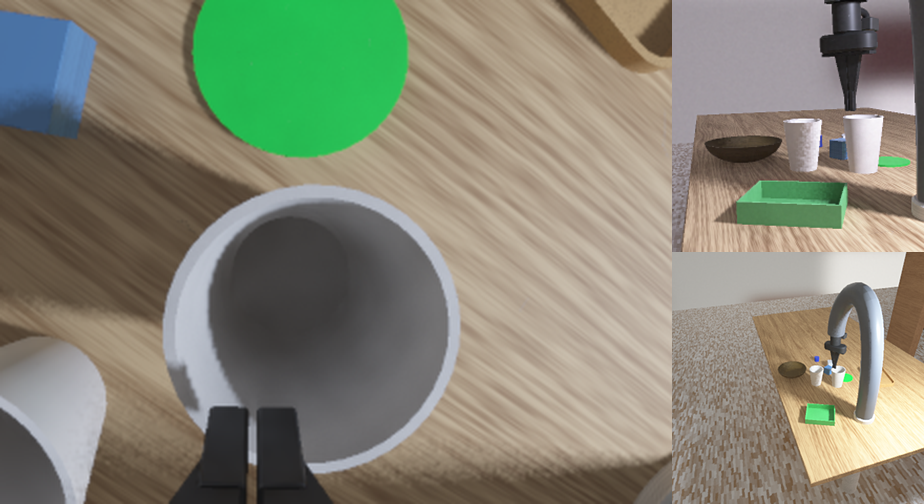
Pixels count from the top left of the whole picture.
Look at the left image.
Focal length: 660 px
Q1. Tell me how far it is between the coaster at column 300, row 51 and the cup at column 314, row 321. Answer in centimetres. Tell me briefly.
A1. They're about 10.6 centimetres apart.

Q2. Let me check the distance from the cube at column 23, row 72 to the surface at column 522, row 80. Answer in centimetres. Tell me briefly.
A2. About 19.7 centimetres.

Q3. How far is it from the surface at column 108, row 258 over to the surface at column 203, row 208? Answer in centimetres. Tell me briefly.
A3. My estimate is 4.3 centimetres.

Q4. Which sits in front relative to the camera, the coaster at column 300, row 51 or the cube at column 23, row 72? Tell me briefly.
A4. The cube is nearer the lens.

